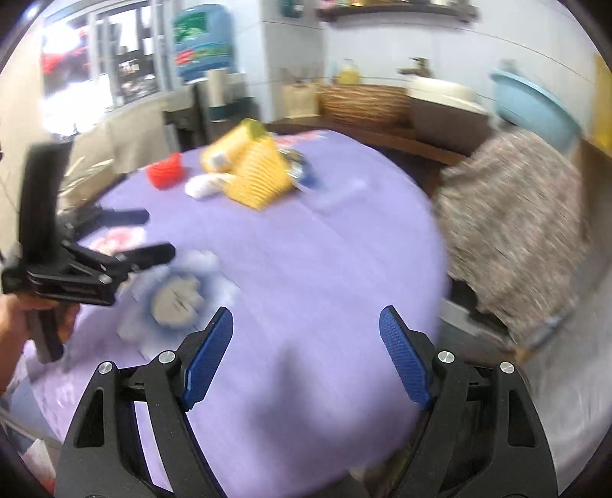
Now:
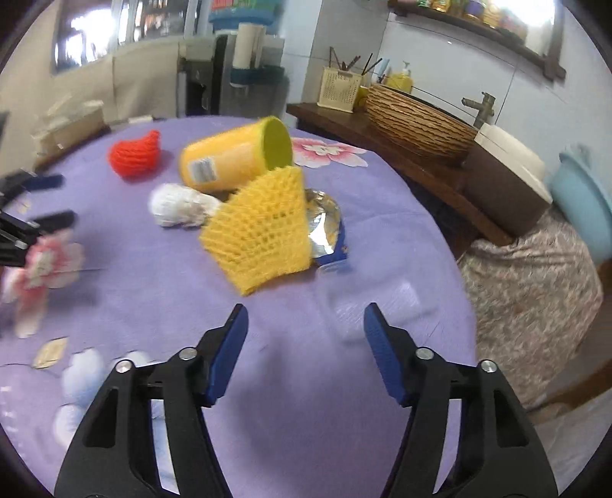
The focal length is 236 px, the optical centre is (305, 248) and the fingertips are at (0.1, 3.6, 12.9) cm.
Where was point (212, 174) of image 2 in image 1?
[225, 160]
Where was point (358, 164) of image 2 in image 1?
[317, 138]
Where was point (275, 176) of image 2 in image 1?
[262, 144]
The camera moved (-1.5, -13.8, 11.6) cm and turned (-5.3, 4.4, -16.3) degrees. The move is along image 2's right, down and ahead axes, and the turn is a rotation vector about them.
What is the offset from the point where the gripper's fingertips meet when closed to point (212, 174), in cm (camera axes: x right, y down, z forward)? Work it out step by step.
Match in image 1: (225, 160)
Lens distortion: too large to triangulate
Estimated depth: about 21.3 cm
Right of the camera: about -9.2 cm
Down from the camera: about -7.3 cm
Offset = (right, down, depth) - fingertips = (-9.2, -7.3, 21.3) - (0.1, 3.6, 12.9) = (-9.3, -10.9, 8.4) cm
Between the fingers? no
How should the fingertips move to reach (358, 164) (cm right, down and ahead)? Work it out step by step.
Match in image 1: (317, 138)
Lens distortion: too large to triangulate
Estimated depth: about 32.4 cm
Right of the camera: about 7.7 cm
Down from the camera: about -12.2 cm
Offset = (right, down, depth) - fingertips = (7.7, -12.2, 32.4) - (0.1, 3.6, 12.9) = (7.6, -15.8, 19.5) cm
Between the fingers? no
